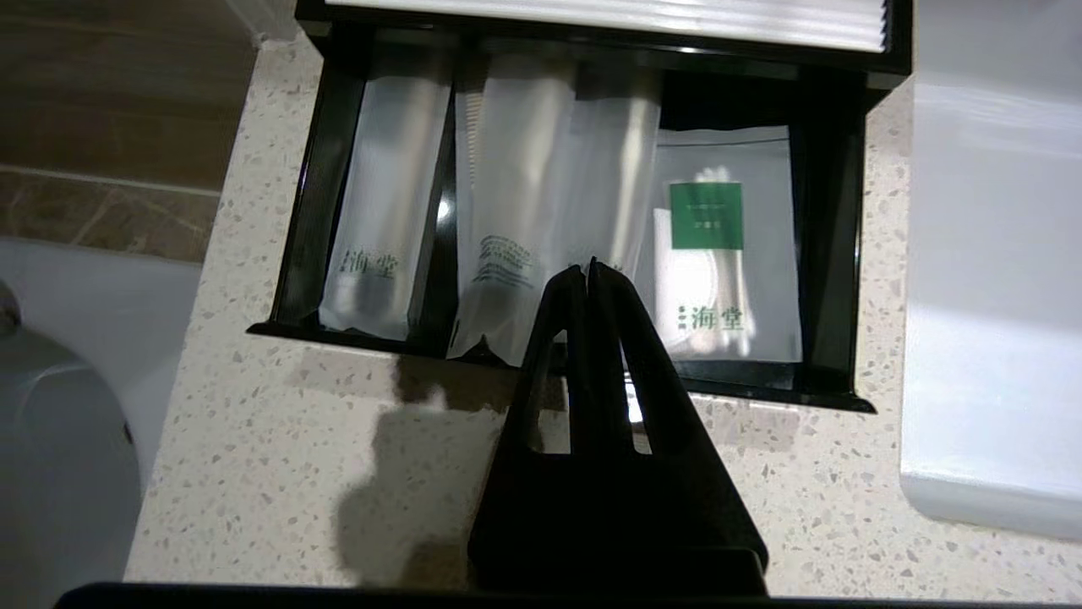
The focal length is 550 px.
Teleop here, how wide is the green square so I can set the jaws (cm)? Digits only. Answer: 2.8
